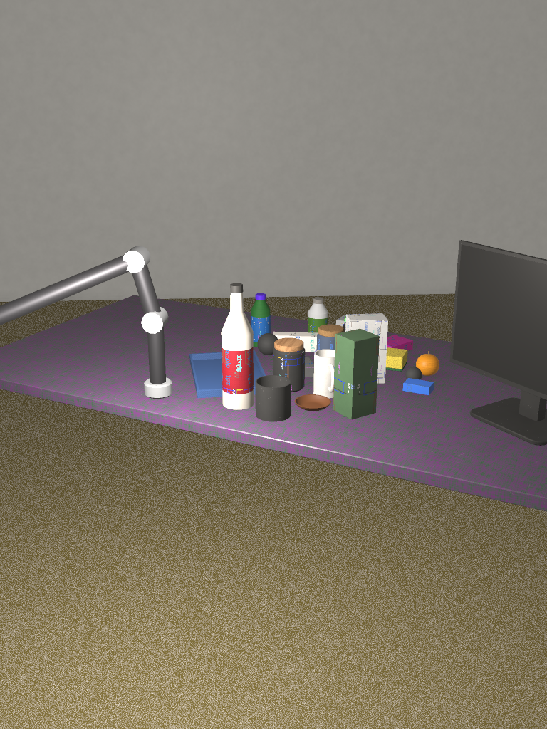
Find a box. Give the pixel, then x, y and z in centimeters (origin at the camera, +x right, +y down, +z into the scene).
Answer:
[418,386], at (36.6, 5.7, 211.2)

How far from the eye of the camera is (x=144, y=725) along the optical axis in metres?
2.01

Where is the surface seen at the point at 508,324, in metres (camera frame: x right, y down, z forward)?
(0.545, -0.093, 1.933)

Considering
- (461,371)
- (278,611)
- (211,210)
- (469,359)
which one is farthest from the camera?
(211,210)

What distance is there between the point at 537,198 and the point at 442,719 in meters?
4.29

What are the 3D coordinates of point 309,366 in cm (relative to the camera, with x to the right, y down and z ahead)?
(9.6, 0.7, 222.2)

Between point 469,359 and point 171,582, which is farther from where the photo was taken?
point 171,582

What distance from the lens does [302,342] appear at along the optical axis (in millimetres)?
2110

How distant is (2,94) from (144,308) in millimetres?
3709

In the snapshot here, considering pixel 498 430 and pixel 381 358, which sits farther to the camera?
pixel 381 358

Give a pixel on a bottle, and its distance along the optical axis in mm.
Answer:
[260,317], 2428 mm

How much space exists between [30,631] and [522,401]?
1480 mm

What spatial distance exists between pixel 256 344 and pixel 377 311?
118.14 inches

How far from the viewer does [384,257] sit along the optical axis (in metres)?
5.65

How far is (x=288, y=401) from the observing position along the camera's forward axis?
1956 millimetres

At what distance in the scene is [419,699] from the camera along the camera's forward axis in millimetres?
2094

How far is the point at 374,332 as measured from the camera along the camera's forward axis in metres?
2.13

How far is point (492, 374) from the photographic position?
2.01 meters

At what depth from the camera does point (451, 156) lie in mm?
5450
